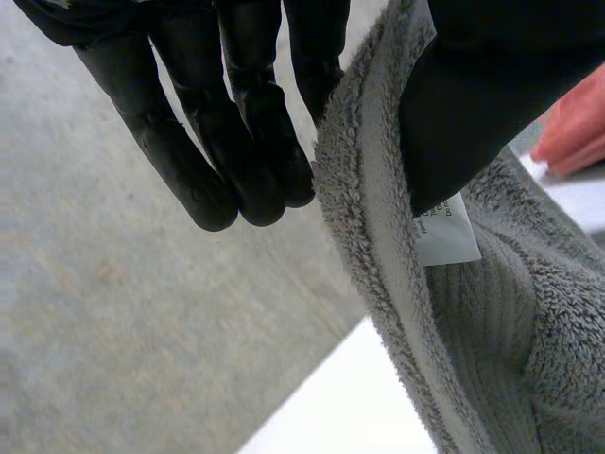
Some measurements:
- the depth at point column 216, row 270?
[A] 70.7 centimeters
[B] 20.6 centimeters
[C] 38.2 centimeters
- A
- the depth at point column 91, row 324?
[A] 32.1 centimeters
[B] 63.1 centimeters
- B
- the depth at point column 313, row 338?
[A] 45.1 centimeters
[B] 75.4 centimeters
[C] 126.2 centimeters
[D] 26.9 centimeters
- B
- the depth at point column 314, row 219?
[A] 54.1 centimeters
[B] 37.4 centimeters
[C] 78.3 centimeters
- C
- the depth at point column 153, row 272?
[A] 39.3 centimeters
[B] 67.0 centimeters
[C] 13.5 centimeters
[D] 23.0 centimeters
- B
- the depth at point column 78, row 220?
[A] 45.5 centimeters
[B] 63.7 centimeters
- B
